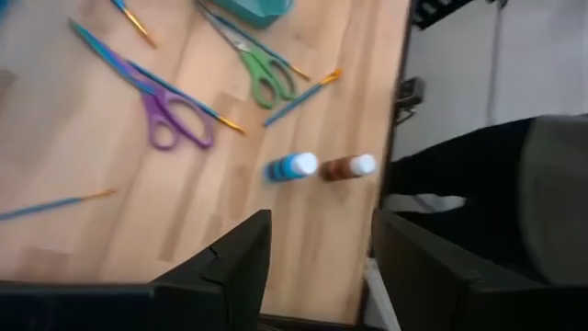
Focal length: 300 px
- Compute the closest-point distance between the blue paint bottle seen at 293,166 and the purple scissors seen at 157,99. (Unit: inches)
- 3 inches
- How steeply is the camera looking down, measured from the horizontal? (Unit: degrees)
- 61°
